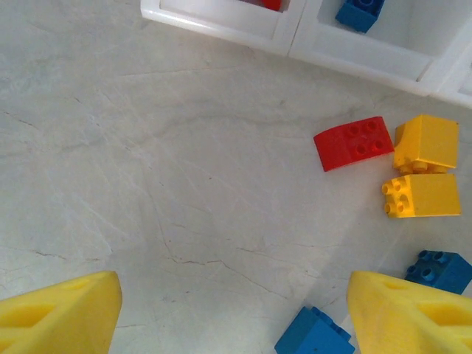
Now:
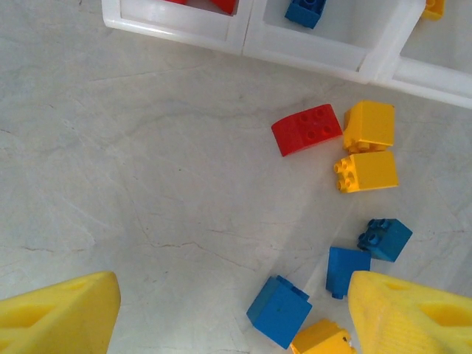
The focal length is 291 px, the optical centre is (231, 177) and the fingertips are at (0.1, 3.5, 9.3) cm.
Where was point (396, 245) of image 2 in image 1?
[456, 285]
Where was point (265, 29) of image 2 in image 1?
[318, 29]
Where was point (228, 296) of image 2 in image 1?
[255, 325]
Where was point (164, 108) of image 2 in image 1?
[197, 109]
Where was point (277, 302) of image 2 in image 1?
[314, 340]
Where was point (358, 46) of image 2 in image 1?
[420, 53]
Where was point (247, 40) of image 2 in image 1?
[296, 39]
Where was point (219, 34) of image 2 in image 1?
[265, 31]
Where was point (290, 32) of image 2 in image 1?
[347, 33]
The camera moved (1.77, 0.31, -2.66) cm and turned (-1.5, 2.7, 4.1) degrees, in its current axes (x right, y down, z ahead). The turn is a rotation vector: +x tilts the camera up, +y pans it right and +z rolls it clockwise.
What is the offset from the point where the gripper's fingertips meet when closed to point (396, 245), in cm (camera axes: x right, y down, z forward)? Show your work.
Same point in image 1: (456, 285)
Lens distortion: small
Corrected for the turn = (456, 285) rotated by (1.5, -2.7, -4.1) degrees = (440, 258)
Shift in x = 440 − 396 = 44 px
Pixels from centre = 440 − 231 = 209 px
Depth = (focal length × move right − pixels from centre × move ahead) / shift = (291 × 1.77 − 209 × (-2.66)) / 44 = (515.07 − (-555.94)) / 44 = 1071.01 / 44 = 24.3 cm
Right of the camera ≈ 13.9 cm
Down from the camera ≈ 5.8 cm
From the fingertips = (right, down, depth) − fingertips = (13.9, 5.8, 24.3) − (0.1, 3.5, 9.3) = (13.8, 2.3, 15.0) cm
If I closed now, would that point be between the fingertips? no
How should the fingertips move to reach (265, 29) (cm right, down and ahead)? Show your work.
Same point in image 1: (318, 29)
Lens distortion: small
Corrected for the turn = (318, 29) rotated by (1.5, -2.7, -4.1) degrees = (293, 16)
Shift in x = 293 − 265 = 28 px
Pixels from centre = 293 − 231 = 62 px
Depth = (focal length × move right − pixels from centre × move ahead) / shift = (291 × 1.77 − 62 × (-2.66)) / 28 = (515.07 − (-164.92)) / 28 = 679.99 / 28 = 24.3 cm
Right of the camera ≈ 2.9 cm
Down from the camera ≈ -12.5 cm
From the fingertips = (right, down, depth) − fingertips = (2.9, -12.5, 24.3) − (0.1, 3.5, 9.3) = (2.8, -16.0, 15.0) cm
If I closed now, would that point be between the fingertips? no
